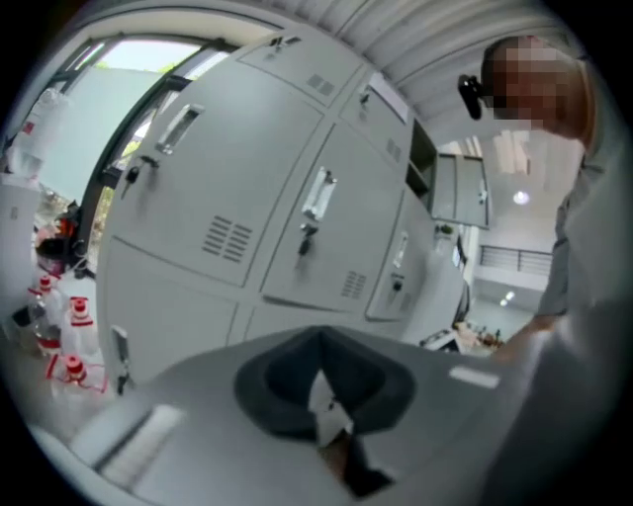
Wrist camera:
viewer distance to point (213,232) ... 8.5 inches
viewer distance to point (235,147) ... 8.3 inches
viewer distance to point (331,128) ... 11.3 inches
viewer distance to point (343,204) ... 12.5 inches
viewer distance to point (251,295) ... 10.1 inches
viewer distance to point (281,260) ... 10.5 inches
